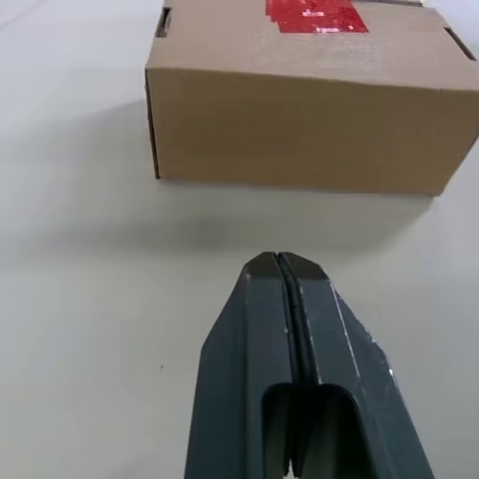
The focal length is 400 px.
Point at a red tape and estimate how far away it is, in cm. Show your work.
Position in the image: (293, 15)
Edge pixels: (269, 16), (359, 16)
Apparent size = 359 - 269 = 90 px
Physical size ≈ 4.5 cm
Depth = focal length * physical size / apparent size = 400 * 4.5 / 90 = 20.0 cm
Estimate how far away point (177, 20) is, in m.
0.18
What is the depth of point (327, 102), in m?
0.16
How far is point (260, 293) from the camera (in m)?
0.07
